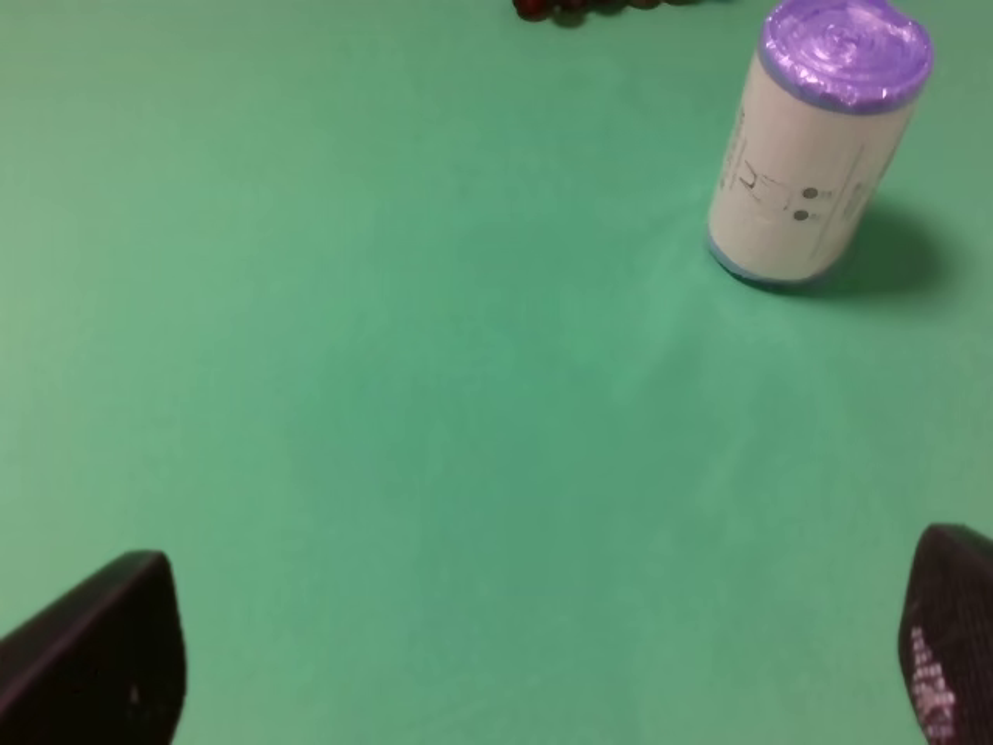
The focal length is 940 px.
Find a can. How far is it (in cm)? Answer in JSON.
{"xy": [798, 155], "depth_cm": 35.8}
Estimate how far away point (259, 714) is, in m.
0.315
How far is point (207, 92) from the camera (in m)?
0.500
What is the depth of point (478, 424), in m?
0.384
